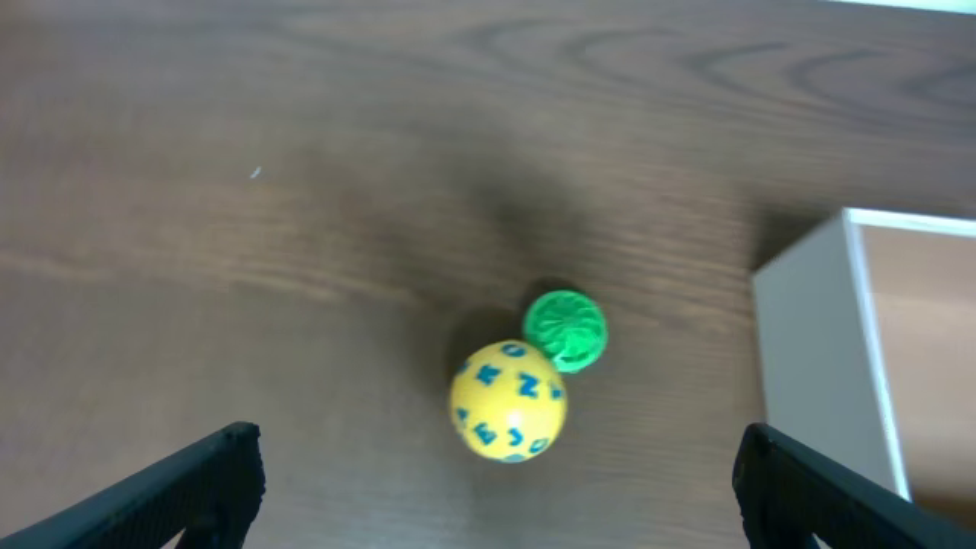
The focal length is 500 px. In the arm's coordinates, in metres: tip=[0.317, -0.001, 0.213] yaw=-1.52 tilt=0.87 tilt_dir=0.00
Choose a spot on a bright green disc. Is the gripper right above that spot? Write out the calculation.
Bright green disc: pixel (565, 327)
Going straight down, the gripper lands at: (465, 479)
Error right in the image: about 0.059 m
Error up in the image: about 0.088 m
Image right, in the arm's axes = (cos(yaw), sin(yaw)) = (cos(-1.52), sin(-1.52)) = (0.051, -0.999)
Image up, in the arm's axes = (-sin(yaw), cos(yaw)) = (0.999, 0.051)
Move = error right * image right + error up * image up = 0.059 * (0.051, -0.999) + 0.088 * (0.999, 0.051) = (0.091, -0.054) m
New position = tip + move = (0.317, -0.001) + (0.091, -0.054) = (0.408, -0.055) m
Distance to move = sqrt(0.091^2 + (-0.054)^2) = 0.106 m
Lined up (within 0.02 m)? 0.106 >= 0.02, so no
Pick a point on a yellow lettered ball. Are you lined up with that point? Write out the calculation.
Yellow lettered ball: pixel (507, 389)
Going straight down, the gripper lands at: (465, 479)
Error right in the image: about 0.019 m
Error up in the image: about 0.042 m
Image right, in the arm's axes = (cos(yaw), sin(yaw)) = (cos(-1.52), sin(-1.52)) = (0.051, -0.999)
Image up, in the arm's axes = (-sin(yaw), cos(yaw)) = (0.999, 0.051)
Move = error right * image right + error up * image up = 0.019 * (0.051, -0.999) + 0.042 * (0.999, 0.051) = (0.043, -0.017) m
New position = tip + move = (0.317, -0.001) + (0.043, -0.017) = (0.360, -0.018) m
Distance to move = sqrt(0.043^2 + (-0.017)^2) = 0.046 m
Lined up (within 0.02 m)? 0.046 >= 0.02, so no
